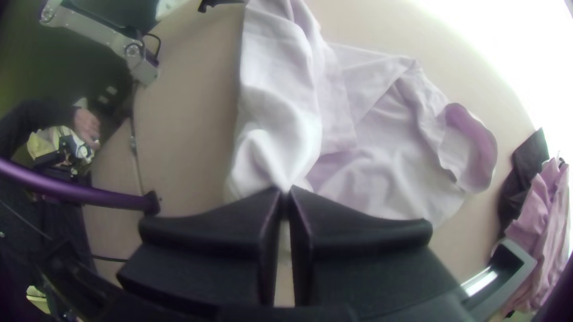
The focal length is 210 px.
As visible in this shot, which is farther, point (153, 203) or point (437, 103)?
point (153, 203)

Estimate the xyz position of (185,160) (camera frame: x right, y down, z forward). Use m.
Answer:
(-0.177, 0.042, 0.325)

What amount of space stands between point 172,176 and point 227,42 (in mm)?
294

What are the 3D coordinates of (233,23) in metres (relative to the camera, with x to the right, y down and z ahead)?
(-0.125, -0.262, 0.412)

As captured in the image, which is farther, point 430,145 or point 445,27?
point 445,27

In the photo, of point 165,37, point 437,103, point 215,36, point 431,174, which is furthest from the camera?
point 165,37

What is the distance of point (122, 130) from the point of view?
40.7 cm

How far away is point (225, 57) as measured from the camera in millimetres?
377

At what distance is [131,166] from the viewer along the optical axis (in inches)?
14.21

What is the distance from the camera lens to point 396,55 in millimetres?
293

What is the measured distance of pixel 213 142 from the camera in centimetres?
32.1

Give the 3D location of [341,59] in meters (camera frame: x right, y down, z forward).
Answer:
(0.089, -0.128, 0.314)

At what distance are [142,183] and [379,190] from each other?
1.401 feet

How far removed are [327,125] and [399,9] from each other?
31.7 centimetres

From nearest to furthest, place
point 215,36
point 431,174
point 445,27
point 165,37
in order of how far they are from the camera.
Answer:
point 431,174, point 445,27, point 215,36, point 165,37

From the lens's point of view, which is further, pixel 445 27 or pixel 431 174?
pixel 445 27

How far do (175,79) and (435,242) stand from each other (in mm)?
566

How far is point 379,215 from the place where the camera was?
23.0 centimetres

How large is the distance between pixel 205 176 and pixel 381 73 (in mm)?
324

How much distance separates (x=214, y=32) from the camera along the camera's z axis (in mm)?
419

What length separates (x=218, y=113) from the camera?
336 millimetres

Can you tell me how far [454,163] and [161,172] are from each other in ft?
1.614

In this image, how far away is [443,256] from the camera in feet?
0.600
